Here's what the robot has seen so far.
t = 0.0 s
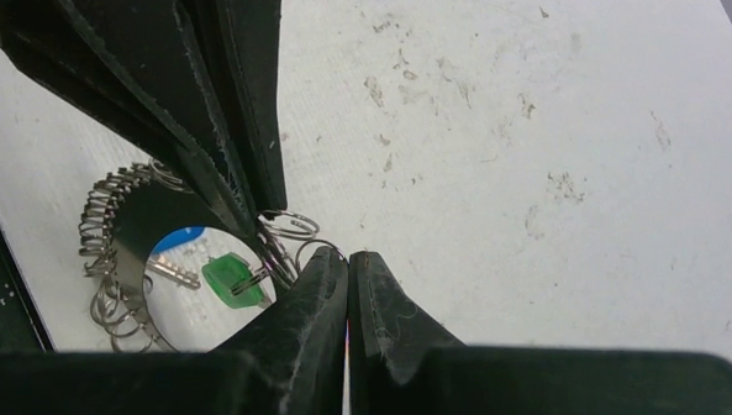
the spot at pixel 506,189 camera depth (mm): 389
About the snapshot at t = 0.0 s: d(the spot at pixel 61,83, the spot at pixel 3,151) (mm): 155
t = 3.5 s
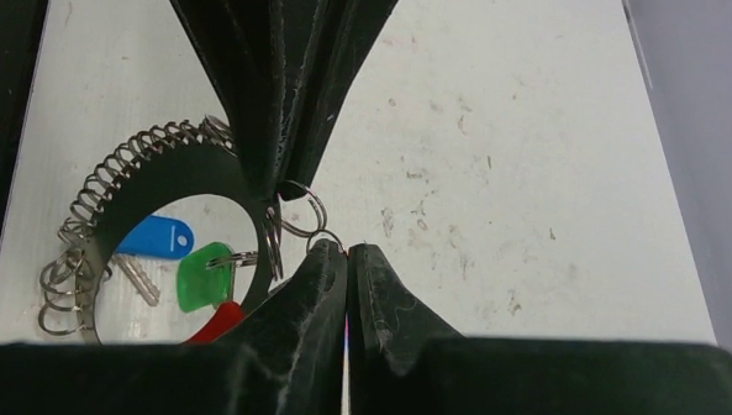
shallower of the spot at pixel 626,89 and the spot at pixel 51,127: spot at pixel 51,127
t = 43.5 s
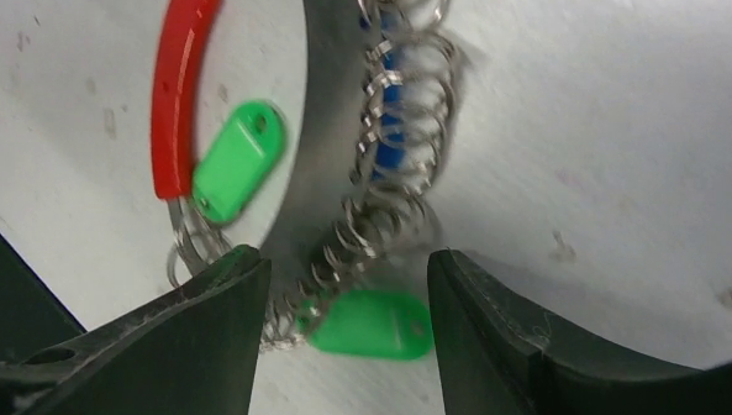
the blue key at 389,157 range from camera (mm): 148
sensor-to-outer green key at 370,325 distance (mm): 166
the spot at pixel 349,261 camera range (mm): 160
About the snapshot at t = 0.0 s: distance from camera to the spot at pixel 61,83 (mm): 131
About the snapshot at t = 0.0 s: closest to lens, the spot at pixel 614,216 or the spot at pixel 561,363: spot at pixel 561,363
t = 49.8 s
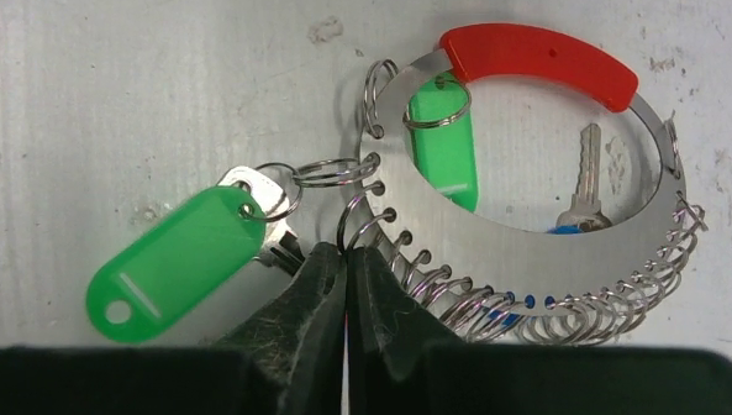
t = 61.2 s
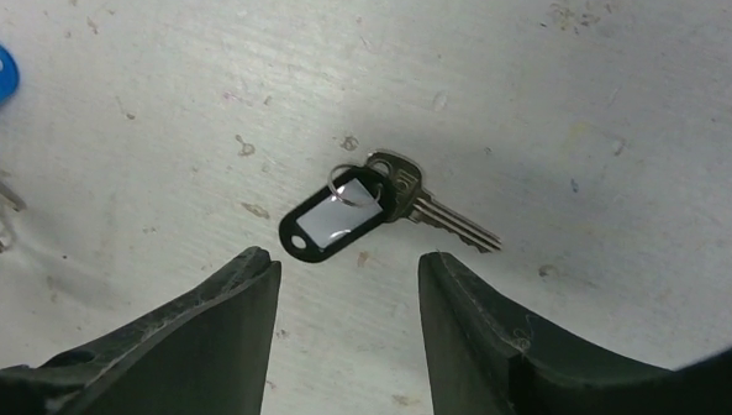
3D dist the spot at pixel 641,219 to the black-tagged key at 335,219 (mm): 98
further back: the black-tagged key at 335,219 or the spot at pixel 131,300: spot at pixel 131,300
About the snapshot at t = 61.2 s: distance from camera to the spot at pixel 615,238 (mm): 170
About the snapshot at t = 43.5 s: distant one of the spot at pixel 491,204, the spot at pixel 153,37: spot at pixel 153,37
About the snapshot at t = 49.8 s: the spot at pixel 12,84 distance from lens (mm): 123
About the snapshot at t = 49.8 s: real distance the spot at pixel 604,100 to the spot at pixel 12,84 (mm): 183
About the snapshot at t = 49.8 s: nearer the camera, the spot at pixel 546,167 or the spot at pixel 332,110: spot at pixel 332,110
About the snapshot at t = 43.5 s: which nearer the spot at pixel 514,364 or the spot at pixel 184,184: spot at pixel 514,364
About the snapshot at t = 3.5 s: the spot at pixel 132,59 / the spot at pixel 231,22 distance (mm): 180
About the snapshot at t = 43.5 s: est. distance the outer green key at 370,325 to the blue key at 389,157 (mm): 53
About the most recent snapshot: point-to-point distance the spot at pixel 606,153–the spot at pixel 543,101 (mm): 25
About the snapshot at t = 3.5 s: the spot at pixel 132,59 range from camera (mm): 300
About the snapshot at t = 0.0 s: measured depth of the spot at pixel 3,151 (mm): 251
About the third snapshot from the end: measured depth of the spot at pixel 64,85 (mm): 218
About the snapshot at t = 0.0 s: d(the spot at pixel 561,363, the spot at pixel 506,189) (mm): 367
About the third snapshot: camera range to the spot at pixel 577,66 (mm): 124
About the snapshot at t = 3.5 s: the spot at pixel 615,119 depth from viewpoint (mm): 655
